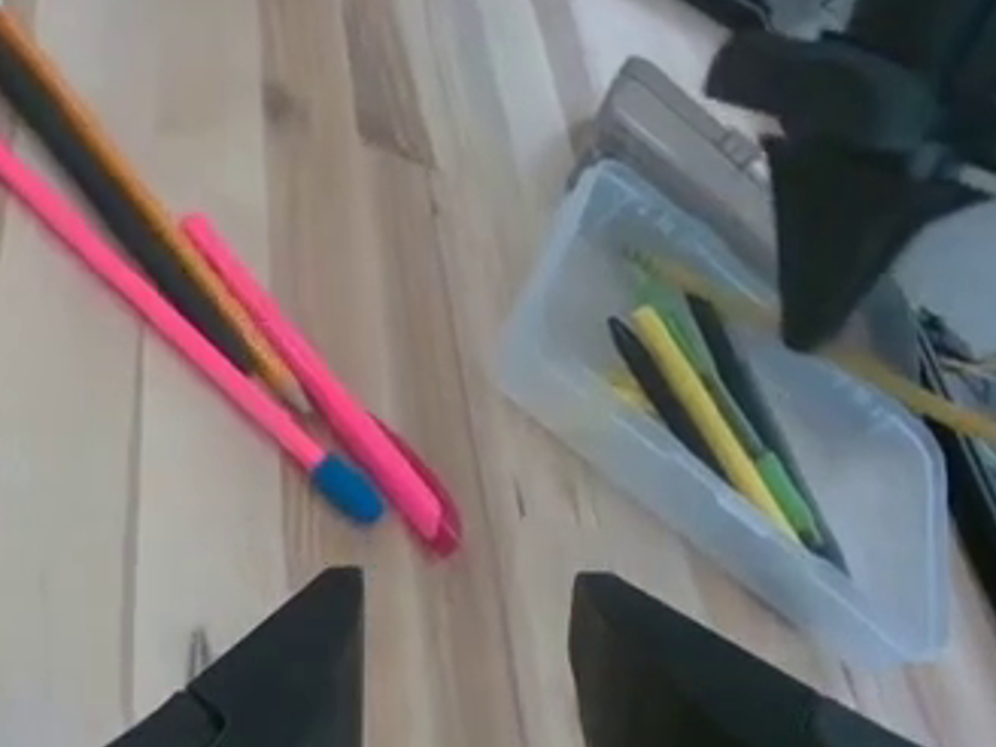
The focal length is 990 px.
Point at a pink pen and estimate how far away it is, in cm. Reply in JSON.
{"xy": [399, 475], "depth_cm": 31.0}
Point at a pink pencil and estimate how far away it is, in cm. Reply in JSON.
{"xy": [338, 481], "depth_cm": 29.7}
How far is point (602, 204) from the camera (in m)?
0.427
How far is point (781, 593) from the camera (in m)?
0.379
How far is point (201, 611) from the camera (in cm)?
26.0
